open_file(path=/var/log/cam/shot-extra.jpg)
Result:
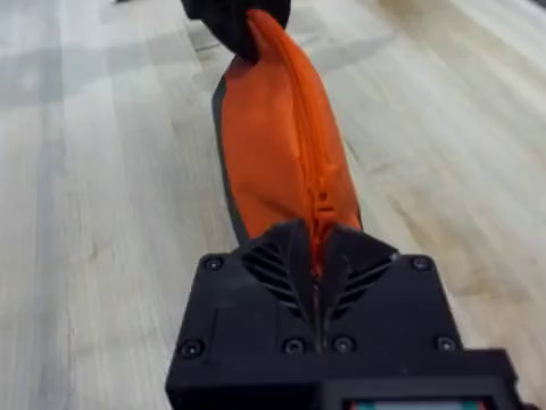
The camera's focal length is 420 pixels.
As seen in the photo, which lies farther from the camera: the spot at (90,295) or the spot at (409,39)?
The spot at (409,39)
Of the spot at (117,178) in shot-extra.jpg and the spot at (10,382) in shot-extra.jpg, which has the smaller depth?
The spot at (10,382) in shot-extra.jpg
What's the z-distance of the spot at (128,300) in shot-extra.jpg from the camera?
Roughly 281 millimetres
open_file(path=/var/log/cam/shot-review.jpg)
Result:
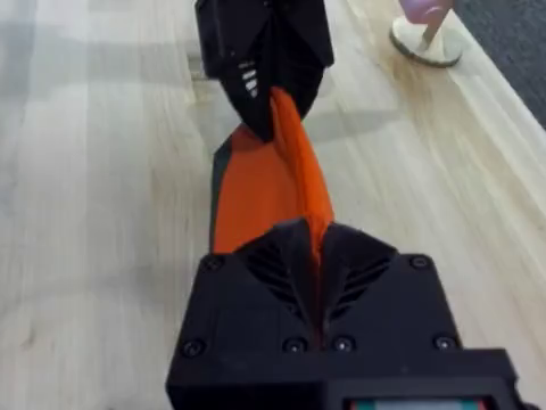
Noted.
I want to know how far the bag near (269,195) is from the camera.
Roughly 263 millimetres
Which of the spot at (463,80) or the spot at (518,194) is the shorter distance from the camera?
The spot at (518,194)
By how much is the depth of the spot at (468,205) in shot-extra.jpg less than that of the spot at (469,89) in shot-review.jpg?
196 millimetres
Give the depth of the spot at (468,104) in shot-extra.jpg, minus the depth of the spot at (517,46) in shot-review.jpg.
-1995 millimetres
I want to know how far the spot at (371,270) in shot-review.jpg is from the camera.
Roughly 142 millimetres
